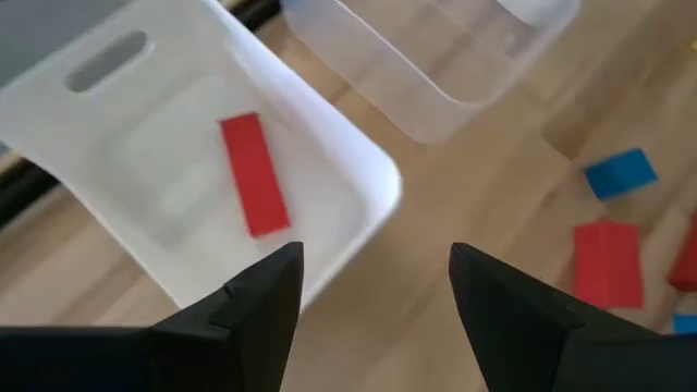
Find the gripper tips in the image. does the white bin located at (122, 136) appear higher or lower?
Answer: higher
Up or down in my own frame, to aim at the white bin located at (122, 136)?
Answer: up
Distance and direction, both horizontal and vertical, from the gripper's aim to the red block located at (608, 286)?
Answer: 16.9 cm to the right, 8.5 cm down
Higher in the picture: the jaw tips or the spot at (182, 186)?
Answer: the spot at (182, 186)
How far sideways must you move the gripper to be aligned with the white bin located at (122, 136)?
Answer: 18.2 cm to the left
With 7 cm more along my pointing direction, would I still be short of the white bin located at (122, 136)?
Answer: yes
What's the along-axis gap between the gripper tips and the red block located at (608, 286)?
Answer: 11.2 cm
